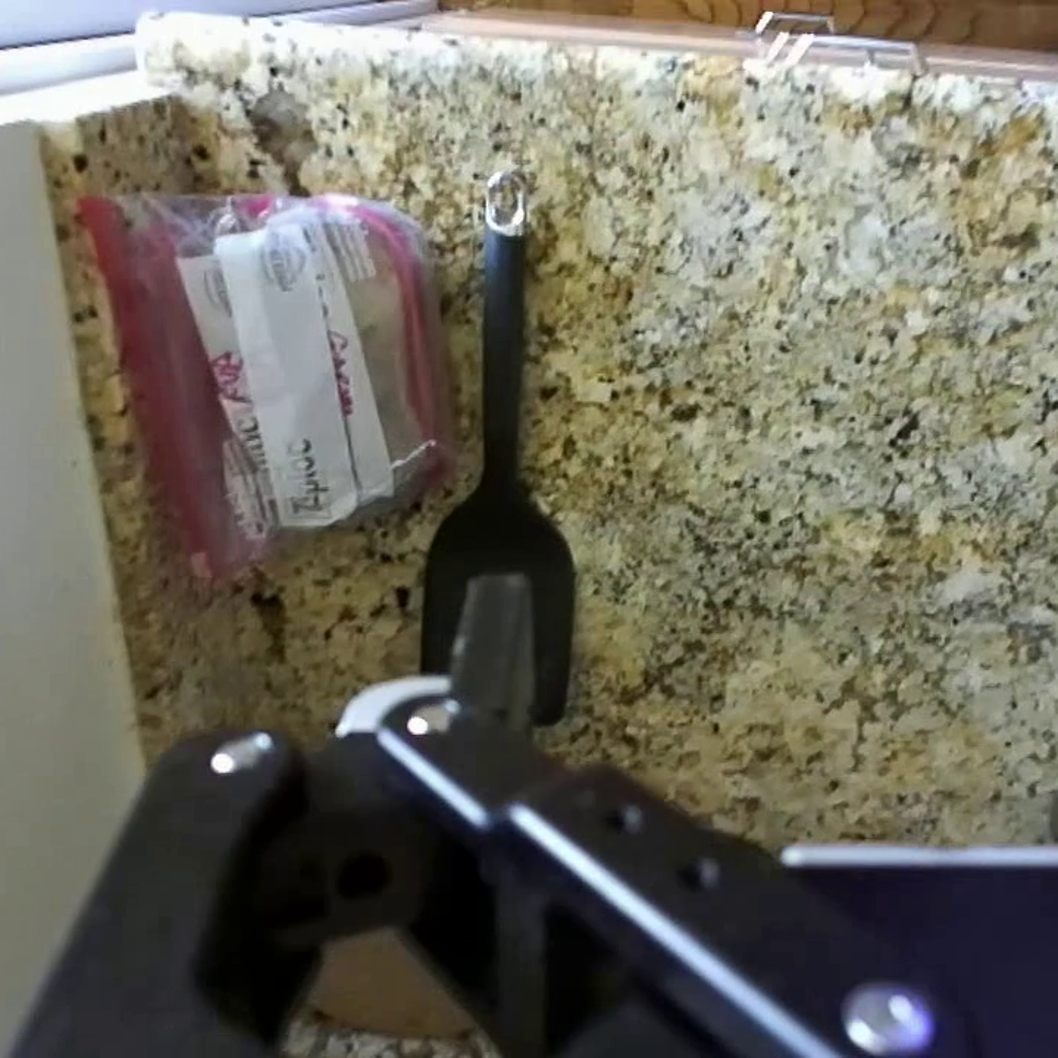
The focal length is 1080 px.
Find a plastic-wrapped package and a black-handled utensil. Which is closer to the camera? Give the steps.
Plastic-wrapped package: at (268, 288), depth ≈ 52.1 cm
Black-handled utensil: at (495, 538), depth ≈ 66.2 cm
Compare the depths: 52.1 < 66.2
Answer: plastic-wrapped package
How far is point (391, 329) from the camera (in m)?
0.564
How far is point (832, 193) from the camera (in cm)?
55.5
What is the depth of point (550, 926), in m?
0.098
